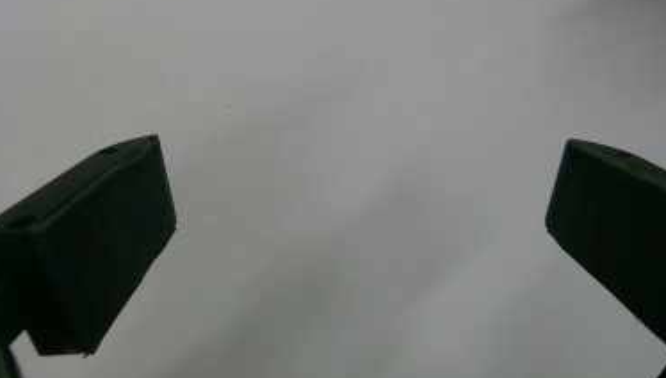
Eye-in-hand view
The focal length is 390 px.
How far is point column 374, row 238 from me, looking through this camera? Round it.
Roughly 16 cm.

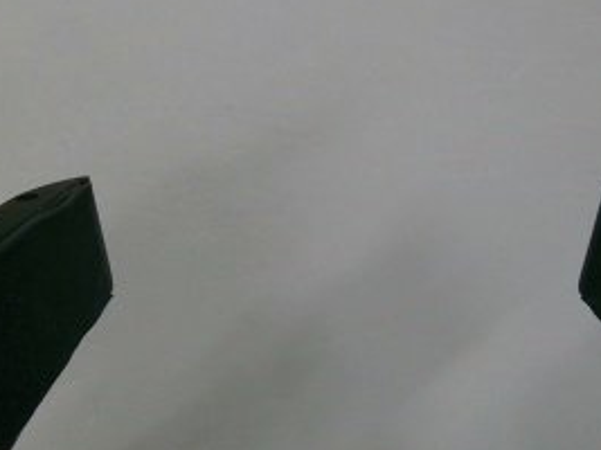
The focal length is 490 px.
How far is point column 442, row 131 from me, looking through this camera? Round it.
Roughly 20 cm.

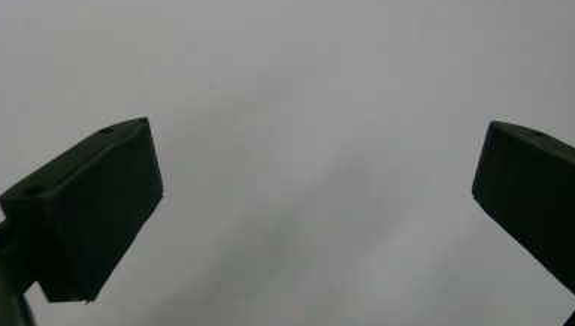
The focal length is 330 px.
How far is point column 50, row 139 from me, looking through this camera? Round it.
Roughly 17 cm.

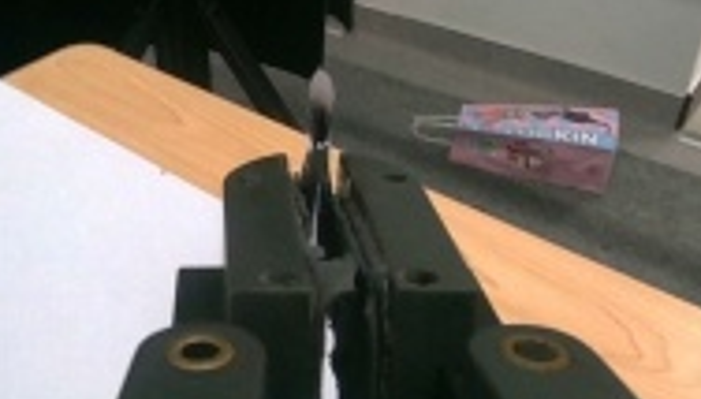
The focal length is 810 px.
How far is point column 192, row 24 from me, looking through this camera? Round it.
Roughly 144 cm.

